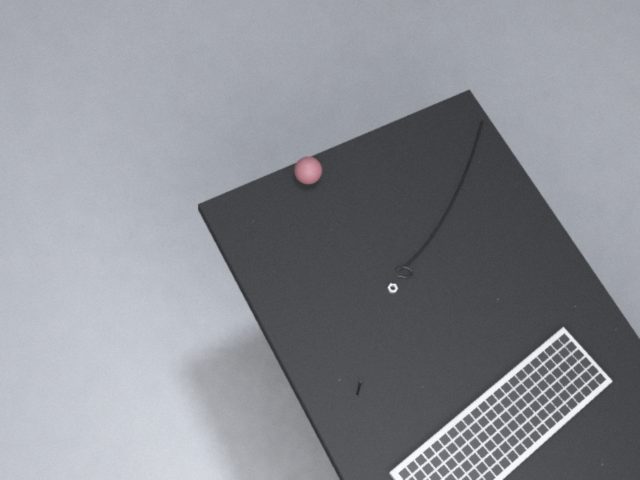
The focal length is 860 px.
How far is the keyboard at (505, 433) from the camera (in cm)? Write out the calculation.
Actual size ≈ 12.9 cm
Opposite edges: (477, 399), (525, 457)
Size in pixels = √((525 − 477)² + (457 − 399)²) = 75 px
Distance = focal length × actual size ÷ size in pixels = 860 × 12.9 ÷ 75 = 147.9 cm
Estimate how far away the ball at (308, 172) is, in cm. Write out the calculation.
Actual size ≈ 5.2 cm
Opposite edges: (308, 156), (308, 183)
Size in pixels = 183 − 156 = 27 px
Distance = focal length × actual size ÷ size in pixels = 860 × 5.2 ÷ 27 = 165.6 cm
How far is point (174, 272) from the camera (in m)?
2.45
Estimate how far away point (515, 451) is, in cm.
150.5
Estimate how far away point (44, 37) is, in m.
2.72
